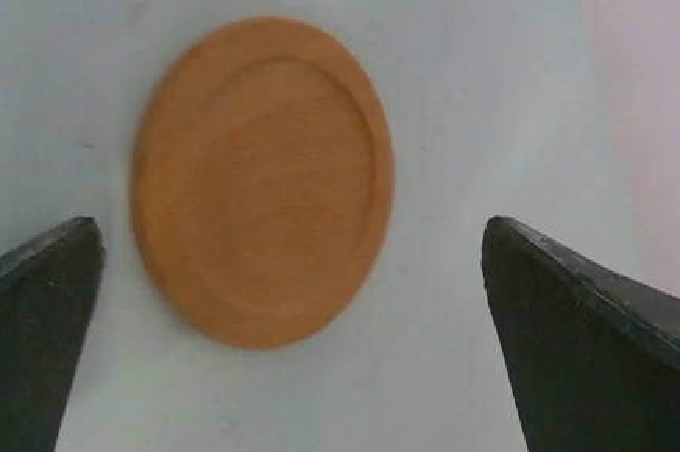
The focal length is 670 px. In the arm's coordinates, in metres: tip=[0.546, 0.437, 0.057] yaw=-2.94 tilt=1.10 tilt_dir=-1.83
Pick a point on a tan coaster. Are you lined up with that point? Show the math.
Tan coaster: pixel (261, 173)
Where the gripper would land, going straight down: (209, 221)
Offset right in the picture ≈ 0.017 m
Offset up in the picture ≈ 0.013 m
Picture right, in the arm's axes = (cos(yaw), sin(yaw)) = (cos(-2.94), sin(-2.94)) = (-0.980, -0.200)
Picture up, in the arm's axes = (-sin(yaw), cos(yaw)) = (0.200, -0.980)
Move = offset right × picture right + offset up × picture up = 0.017 × (-0.980, -0.200) + 0.013 × (0.200, -0.980) = (-0.014, -0.016) m
New position = tip + move = (0.546, 0.437) + (-0.014, -0.016) = (0.532, 0.421) m
Length of the move = √((-0.014)² + (-0.016)²) = 0.021 m
Lined up (within 0.02 m)? 0.021 ≥ 0.02, so no
